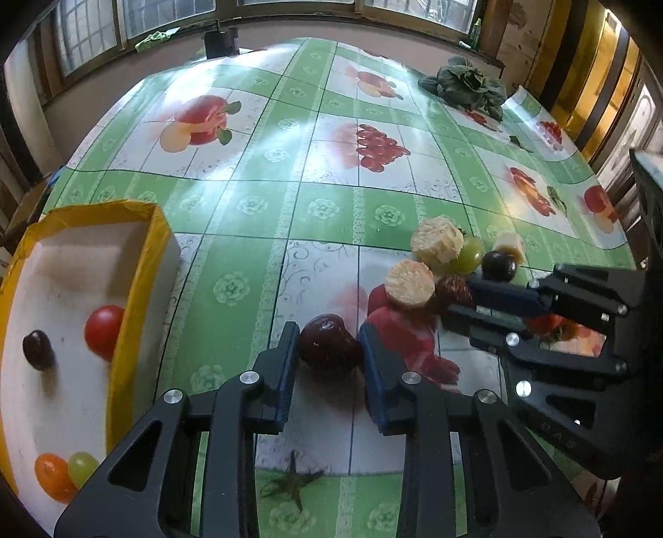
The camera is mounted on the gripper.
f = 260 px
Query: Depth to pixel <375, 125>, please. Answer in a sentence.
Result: I'd say 26.1 cm.
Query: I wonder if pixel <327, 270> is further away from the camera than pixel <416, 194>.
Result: no
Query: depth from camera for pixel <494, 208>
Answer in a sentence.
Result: The camera is 20.6 cm from pixel <494, 208>.
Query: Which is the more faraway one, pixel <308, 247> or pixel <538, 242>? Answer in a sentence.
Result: Pixel <538, 242> is more distant.
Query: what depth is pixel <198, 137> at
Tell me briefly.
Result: Depth: 20.4 cm.
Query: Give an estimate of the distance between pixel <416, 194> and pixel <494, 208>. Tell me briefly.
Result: Roughly 8.9 cm.
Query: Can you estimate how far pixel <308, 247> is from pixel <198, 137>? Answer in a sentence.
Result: It comes to 16.8 cm.
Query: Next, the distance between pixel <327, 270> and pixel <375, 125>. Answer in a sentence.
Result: I get 20.6 cm.
